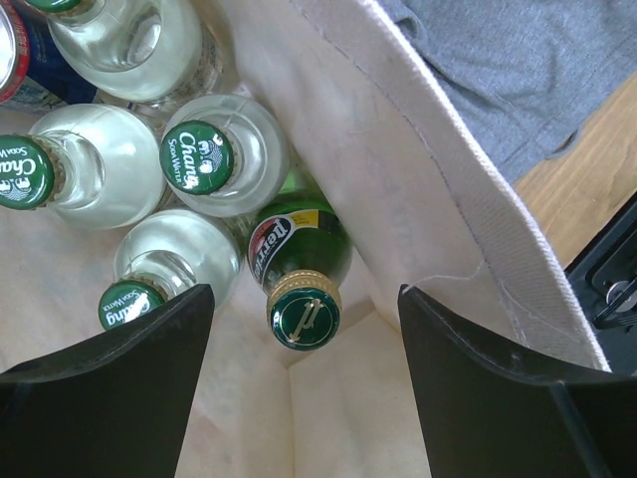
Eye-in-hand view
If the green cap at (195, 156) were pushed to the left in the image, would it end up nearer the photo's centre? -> no
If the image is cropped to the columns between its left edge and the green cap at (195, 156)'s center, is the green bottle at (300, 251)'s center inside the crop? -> no
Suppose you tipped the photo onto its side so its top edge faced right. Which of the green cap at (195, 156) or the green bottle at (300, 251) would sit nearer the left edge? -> the green bottle
